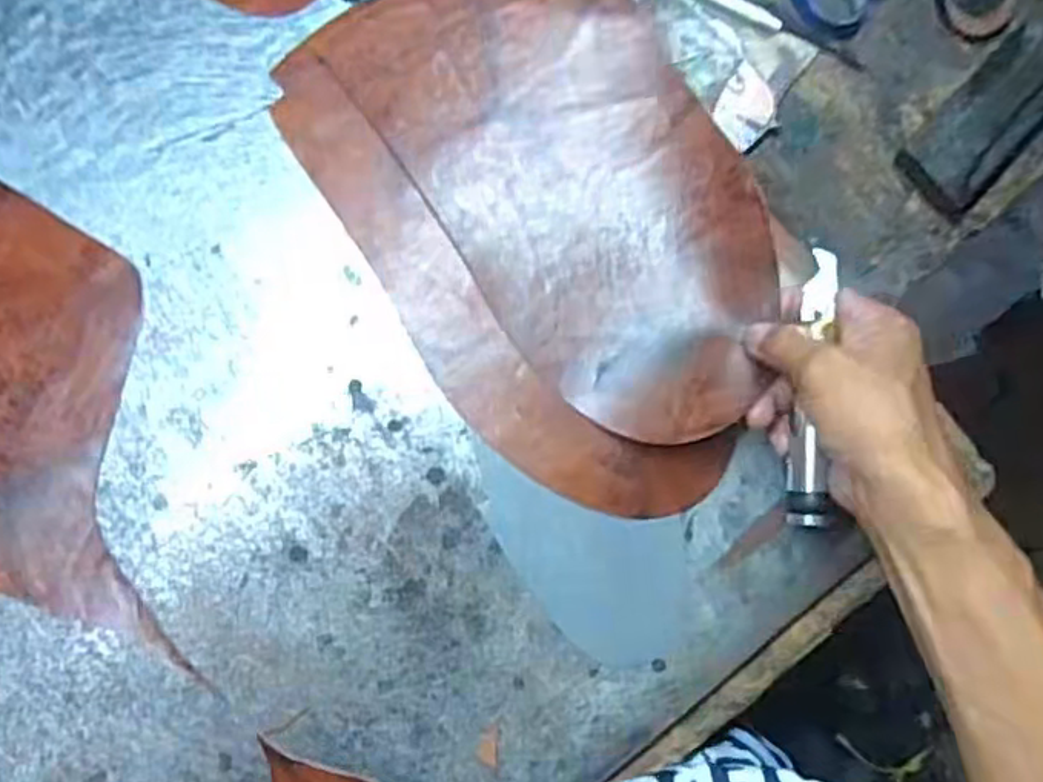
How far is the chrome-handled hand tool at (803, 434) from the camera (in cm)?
46.9
